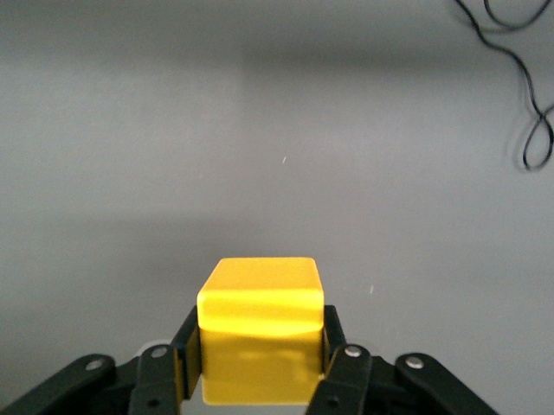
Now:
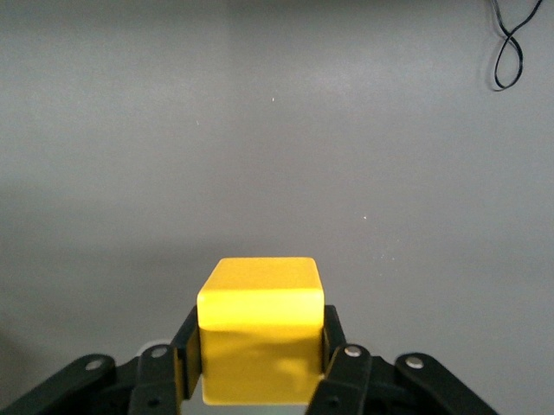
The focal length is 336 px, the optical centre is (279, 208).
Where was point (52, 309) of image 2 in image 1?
[27, 356]
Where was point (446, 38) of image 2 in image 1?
[474, 112]
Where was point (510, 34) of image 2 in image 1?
[543, 114]
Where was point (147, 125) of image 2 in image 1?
[146, 174]
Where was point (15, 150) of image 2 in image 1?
[0, 186]
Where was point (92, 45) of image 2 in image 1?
[93, 85]
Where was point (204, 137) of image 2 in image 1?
[207, 192]
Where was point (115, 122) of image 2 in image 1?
[112, 167]
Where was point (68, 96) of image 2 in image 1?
[64, 136]
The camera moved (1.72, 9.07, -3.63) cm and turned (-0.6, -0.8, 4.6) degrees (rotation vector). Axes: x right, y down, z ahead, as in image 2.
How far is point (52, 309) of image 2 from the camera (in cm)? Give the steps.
In image 1: (27, 356)
Lens distortion: small
Without the rotation = (27, 356) rotated by (0.6, 0.8, -4.6) degrees = (48, 370)
Disparity in y = 370 − 309 = 61 px
Pixels from centre = 370 − 208 = 162 px
Depth = (focal length × move down − pixels from centre × move ahead) / disparity = (336 × 9.07 − 162 × (-3.63)) / 61 = (3047.52 − (-588.06)) / 61 = 3635.58 / 61 = 59.6 cm
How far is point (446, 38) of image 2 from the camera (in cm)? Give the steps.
In image 1: (474, 112)
Lens distortion: small
Without the rotation = (474, 112) rotated by (0.6, 0.8, -4.6) degrees = (472, 92)
Disparity in y = 92 − 38 = 54 px
Pixels from centre = 92 − 208 = -116 px
Depth = (focal length × move down − pixels from centre × move ahead) / disparity = (336 × 9.07 − (-116) × (-3.63)) / 54 = (3047.52 − 421.08) / 54 = 2626.44 / 54 = 48.6 cm
